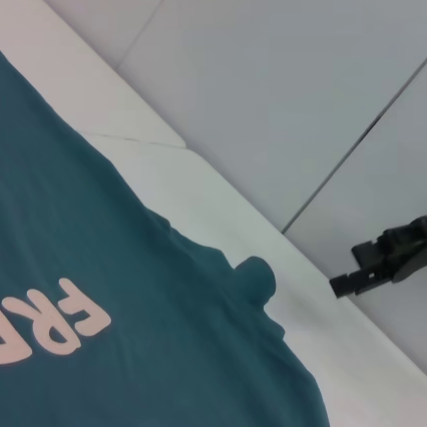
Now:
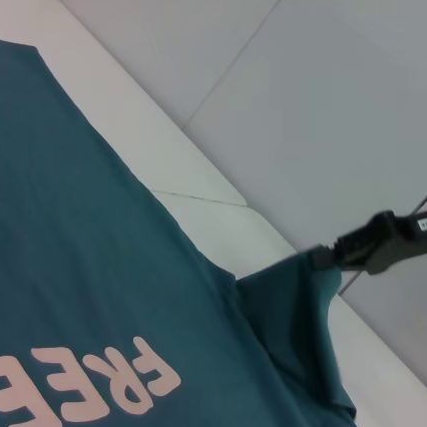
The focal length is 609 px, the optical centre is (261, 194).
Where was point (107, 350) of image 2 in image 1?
[29, 292]
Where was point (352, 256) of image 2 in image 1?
moved
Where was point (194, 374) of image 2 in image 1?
[127, 314]
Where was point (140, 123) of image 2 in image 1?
[69, 63]
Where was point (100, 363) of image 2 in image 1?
[22, 305]
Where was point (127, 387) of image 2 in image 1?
[52, 328]
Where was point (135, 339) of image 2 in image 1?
[61, 280]
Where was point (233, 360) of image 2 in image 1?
[168, 298]
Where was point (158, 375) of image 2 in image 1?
[87, 315]
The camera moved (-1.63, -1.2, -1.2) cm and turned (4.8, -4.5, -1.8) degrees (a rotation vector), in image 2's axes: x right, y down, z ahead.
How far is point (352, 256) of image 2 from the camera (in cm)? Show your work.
Same point in image 1: it moved, so can't triangulate
Depth ≈ 53.4 cm
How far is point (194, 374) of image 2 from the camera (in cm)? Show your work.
Same point in image 1: (127, 314)
Lens distortion: small
Corrected for the turn = (127, 314) rotated by (-4.8, 4.5, 1.8) degrees = (170, 362)
Disparity in x = 170 - 194 = -24 px
Pixels from centre = 170 - 261 = -91 px
Depth = (focal length · move right - pixels from centre · move ahead) / disparity = (609 · (-1.63) - (-91) · (-1.2)) / (-24) = (-992.67 - 109.2) / (-24) = -1101.87 / (-24) = 45.9 cm
